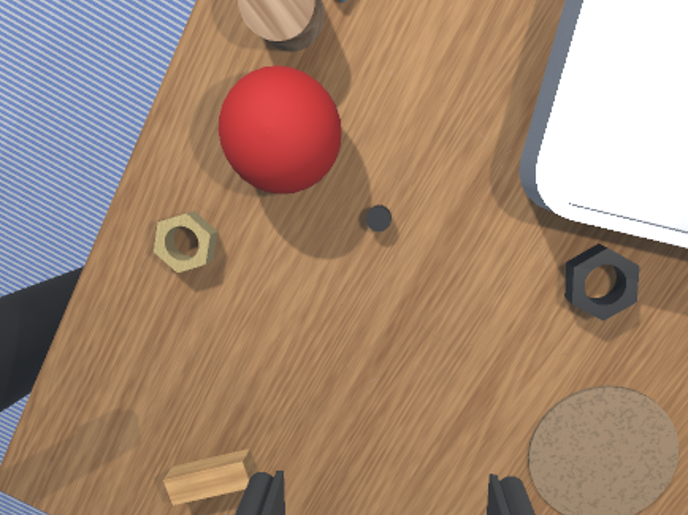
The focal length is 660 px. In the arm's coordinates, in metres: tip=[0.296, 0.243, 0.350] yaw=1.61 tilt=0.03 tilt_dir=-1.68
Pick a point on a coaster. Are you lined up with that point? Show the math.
Coaster: pixel (603, 453)
Going straight down, the gripper lands at: (400, 272)
Error right in the picture ≈ 0.139 m
Error up in the picture ≈ -0.119 m
Picture right, in the arm's axes = (cos(yaw), sin(yaw)) = (cos(1.61), sin(1.61)) = (-0.039, 0.999)
Picture up, in the arm's axes = (-sin(yaw), cos(yaw)) = (-0.999, -0.039)
Move = error right * picture right + error up * picture up = 0.139 * (-0.039, 0.999) + (-0.119) * (-0.999, -0.039) = (0.113, 0.144) m
New position = tip + move = (0.296, 0.243) + (0.113, 0.144) = (0.409, 0.387) m
Distance to move = sqrt(0.113^2 + 0.144^2) = 0.183 m
Lined up (within 0.02 m)? 0.183 >= 0.02, so no
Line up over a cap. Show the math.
Cap: pixel (379, 217)
Going straight down, the gripper lands at: (400, 272)
Error right in the picture ≈ -0.014 m
Error up in the picture ≈ 0.036 m
Picture right, in the arm's axes = (cos(yaw), sin(yaw)) = (cos(1.61), sin(1.61)) = (-0.039, 0.999)
Picture up, in the arm's axes = (-sin(yaw), cos(yaw)) = (-0.999, -0.039)
Move = error right * picture right + error up * picture up = -0.014 * (-0.039, 0.999) + 0.036 * (-0.999, -0.039) = (-0.035, -0.015) m
New position = tip + move = (0.296, 0.243) + (-0.035, -0.015) = (0.261, 0.228) m
Distance to move = sqrt((-0.035)^2 + (-0.015)^2) = 0.038 m
Lined up before moving (within 0.02 m)? 0.038 >= 0.02, so no
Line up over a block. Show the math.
Block: pixel (210, 477)
Going straight down, the gripper lands at: (400, 272)
Error right in the picture ≈ -0.123 m
Error up in the picture ≈ -0.137 m
Picture right, in the arm's axes = (cos(yaw), sin(yaw)) = (cos(1.61), sin(1.61)) = (-0.039, 0.999)
Picture up, in the arm's axes = (-sin(yaw), cos(yaw)) = (-0.999, -0.039)
Move = error right * picture right + error up * picture up = -0.123 * (-0.039, 0.999) + (-0.137) * (-0.999, -0.039) = (0.142, -0.118) m
New position = tip + move = (0.296, 0.243) + (0.142, -0.118) = (0.438, 0.125) m
Distance to move = sqrt(0.142^2 + (-0.118)^2) = 0.185 m
Lined up before moving (within 0.02 m)? 0.185 >= 0.02, so no
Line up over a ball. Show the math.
Ball: pixel (279, 130)
Going straight down, the gripper lands at: (400, 272)
Error right in the picture ≈ -0.062 m
Error up in the picture ≈ 0.082 m
Picture right, in the arm's axes = (cos(yaw), sin(yaw)) = (cos(1.61), sin(1.61)) = (-0.039, 0.999)
Picture up, in the arm's axes = (-sin(yaw), cos(yaw)) = (-0.999, -0.039)
Move = error right * picture right + error up * picture up = -0.062 * (-0.039, 0.999) + 0.082 * (-0.999, -0.039) = (-0.080, -0.065) m
New position = tip + move = (0.296, 0.243) + (-0.080, -0.065) = (0.216, 0.178) m
Distance to move = sqrt((-0.080)^2 + (-0.065)^2) = 0.103 m
Lined up before moving (within 0.02 m)? 0.103 >= 0.02, so no
